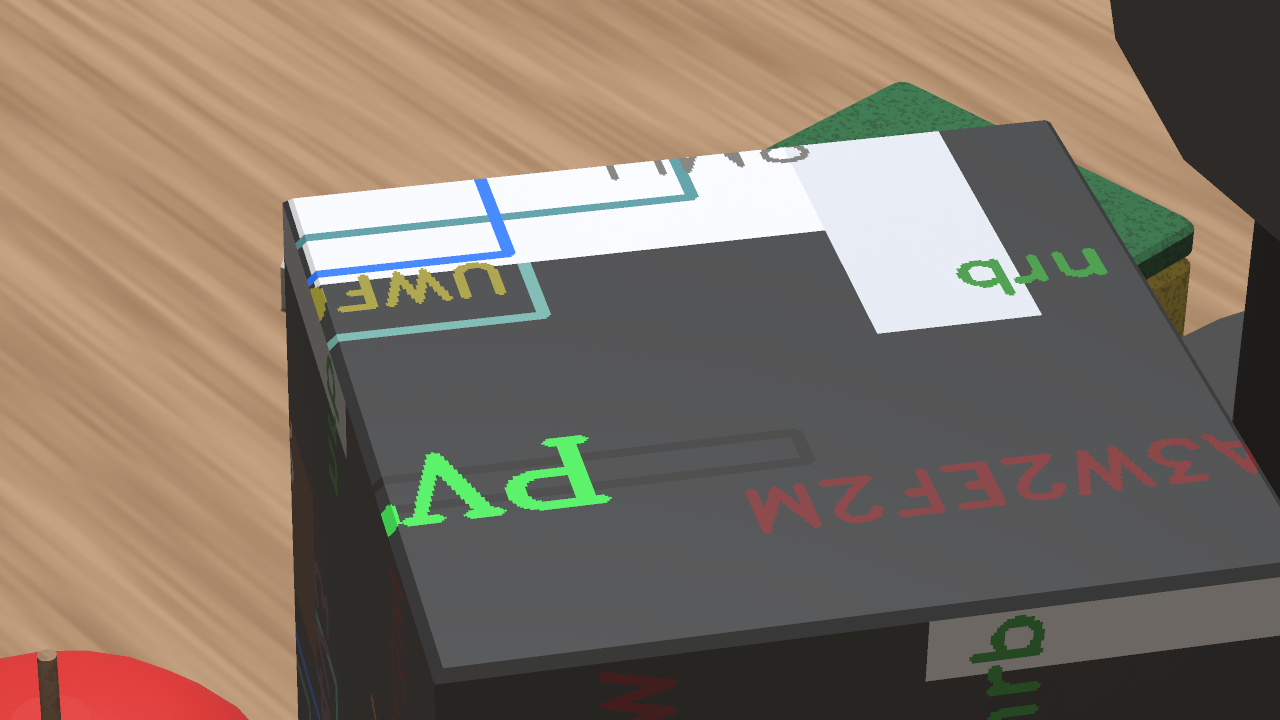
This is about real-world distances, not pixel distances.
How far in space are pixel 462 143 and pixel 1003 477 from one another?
466 mm

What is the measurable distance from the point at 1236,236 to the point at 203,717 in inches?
10.96

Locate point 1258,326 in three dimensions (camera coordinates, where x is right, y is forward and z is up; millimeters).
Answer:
(90, 643, 5)

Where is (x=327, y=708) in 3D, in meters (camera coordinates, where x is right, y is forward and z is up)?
(-0.028, 0.391, -0.031)

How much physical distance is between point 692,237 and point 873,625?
0.055 meters

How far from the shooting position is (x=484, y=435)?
352 mm

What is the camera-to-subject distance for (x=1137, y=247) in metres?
0.704

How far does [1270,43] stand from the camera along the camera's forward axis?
58.9 centimetres

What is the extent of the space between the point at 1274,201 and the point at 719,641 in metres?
0.284

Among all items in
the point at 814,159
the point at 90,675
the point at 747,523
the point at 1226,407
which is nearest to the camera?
the point at 747,523

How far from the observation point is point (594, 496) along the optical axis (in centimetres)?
34.5

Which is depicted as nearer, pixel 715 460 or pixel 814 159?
pixel 715 460

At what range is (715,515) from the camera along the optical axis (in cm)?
34.3

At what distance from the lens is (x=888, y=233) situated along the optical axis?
0.378 metres

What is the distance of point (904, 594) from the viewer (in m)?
0.335

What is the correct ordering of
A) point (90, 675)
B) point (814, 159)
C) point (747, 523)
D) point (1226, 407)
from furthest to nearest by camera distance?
point (1226, 407) > point (90, 675) > point (814, 159) > point (747, 523)

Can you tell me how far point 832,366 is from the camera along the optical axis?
14.21 inches

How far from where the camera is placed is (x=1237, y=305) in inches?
30.18

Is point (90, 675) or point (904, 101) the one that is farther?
point (904, 101)

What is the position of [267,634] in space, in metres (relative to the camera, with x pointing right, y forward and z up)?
(-0.057, 0.683, -0.042)

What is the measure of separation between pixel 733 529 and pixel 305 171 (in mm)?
464

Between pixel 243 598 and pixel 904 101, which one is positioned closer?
pixel 243 598

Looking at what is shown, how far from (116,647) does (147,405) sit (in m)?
0.066
